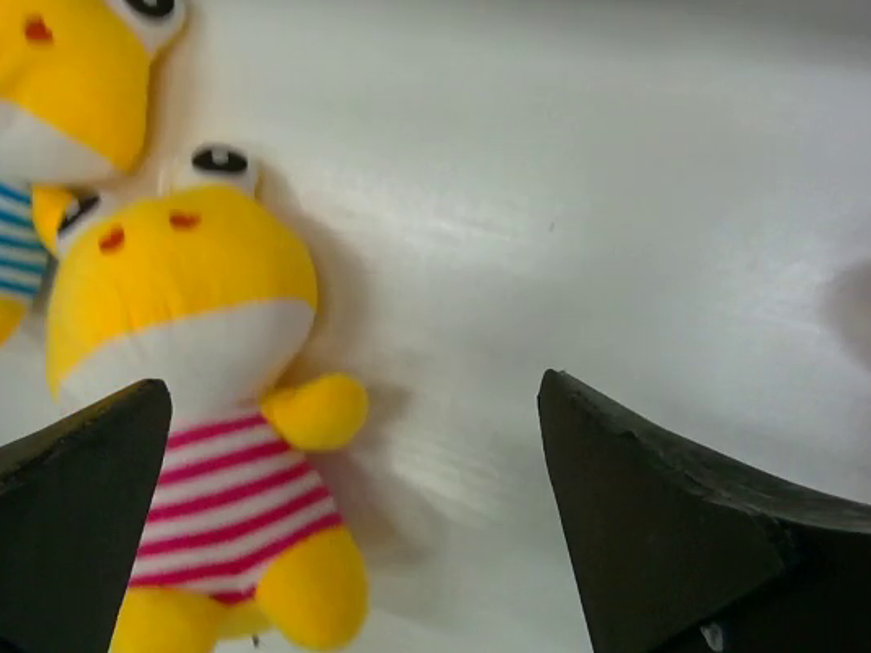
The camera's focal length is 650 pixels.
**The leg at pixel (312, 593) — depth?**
23.0 centimetres

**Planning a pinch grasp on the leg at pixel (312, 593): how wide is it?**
3.8 centimetres

